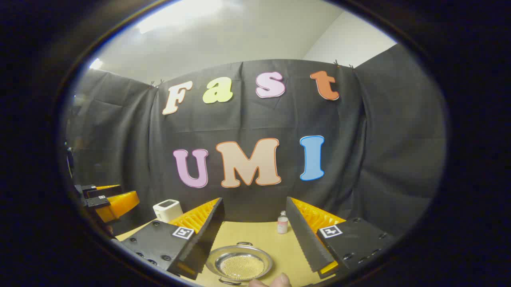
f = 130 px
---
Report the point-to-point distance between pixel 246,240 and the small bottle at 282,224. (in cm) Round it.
It comes to 24 centimeters.
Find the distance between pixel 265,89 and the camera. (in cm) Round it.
It's roughly 88 centimeters from the lens.
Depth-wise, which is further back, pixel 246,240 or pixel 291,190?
Pixel 291,190 is farther.
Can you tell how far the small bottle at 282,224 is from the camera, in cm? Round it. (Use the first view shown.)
60 centimeters, roughly.
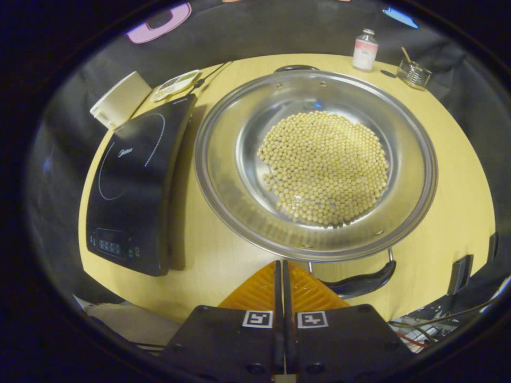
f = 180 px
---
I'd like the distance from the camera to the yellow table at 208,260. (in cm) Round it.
20 centimeters.
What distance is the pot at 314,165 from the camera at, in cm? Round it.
Close to 20 centimeters.
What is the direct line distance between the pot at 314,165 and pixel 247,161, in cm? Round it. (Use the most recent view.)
It comes to 9 centimeters.
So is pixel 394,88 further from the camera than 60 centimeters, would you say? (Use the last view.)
No
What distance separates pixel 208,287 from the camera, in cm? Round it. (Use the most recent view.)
Its depth is about 18 centimeters.
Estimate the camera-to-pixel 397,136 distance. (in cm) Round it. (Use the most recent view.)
Depth: 16 centimeters.
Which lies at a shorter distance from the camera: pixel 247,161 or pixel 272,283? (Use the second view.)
I'd say pixel 272,283.
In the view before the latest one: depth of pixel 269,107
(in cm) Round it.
Approximately 84 centimeters.
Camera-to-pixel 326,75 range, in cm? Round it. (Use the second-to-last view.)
Around 86 centimeters.
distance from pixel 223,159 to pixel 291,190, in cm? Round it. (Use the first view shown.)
roughly 50 centimeters
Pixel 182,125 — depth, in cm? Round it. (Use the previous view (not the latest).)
The camera is 84 centimeters from pixel 182,125.
